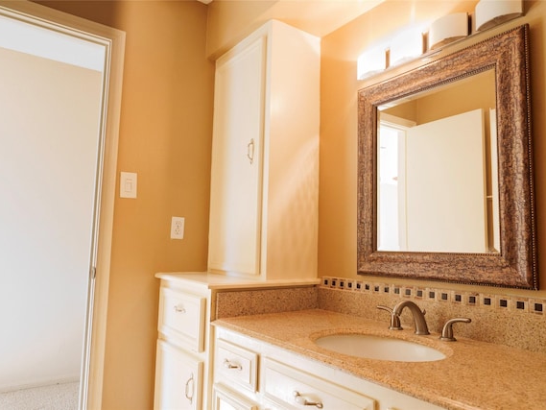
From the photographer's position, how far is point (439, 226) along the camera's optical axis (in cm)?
144

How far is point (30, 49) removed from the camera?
271 cm

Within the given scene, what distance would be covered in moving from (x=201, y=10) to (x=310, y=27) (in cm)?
79

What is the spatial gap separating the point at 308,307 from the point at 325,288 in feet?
0.40

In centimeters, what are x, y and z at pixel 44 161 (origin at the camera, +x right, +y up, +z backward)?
(-180, 34, -316)

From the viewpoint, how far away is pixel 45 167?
10.4 ft

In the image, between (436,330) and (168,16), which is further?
(168,16)

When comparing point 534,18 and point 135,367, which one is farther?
point 135,367

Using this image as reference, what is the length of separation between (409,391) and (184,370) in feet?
3.85

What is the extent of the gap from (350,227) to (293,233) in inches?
10.8

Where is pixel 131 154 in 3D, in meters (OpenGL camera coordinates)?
(-0.73, 0.26, -2.06)

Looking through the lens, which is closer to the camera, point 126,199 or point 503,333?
point 503,333

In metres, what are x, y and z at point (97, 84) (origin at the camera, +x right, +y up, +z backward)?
(-1.52, 1.04, -3.46)

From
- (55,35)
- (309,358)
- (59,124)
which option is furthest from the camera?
(59,124)

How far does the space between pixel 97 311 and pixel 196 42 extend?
156cm

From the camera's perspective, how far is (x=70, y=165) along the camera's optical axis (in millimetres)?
3269

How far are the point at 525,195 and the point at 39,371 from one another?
133 inches

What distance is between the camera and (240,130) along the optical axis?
81.0 inches

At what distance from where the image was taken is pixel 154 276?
2074mm

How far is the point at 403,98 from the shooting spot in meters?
1.62

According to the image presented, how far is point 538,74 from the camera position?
3.96 feet

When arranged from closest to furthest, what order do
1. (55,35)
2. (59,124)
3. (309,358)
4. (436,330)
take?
(309,358), (436,330), (55,35), (59,124)

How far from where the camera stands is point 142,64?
7.00 ft
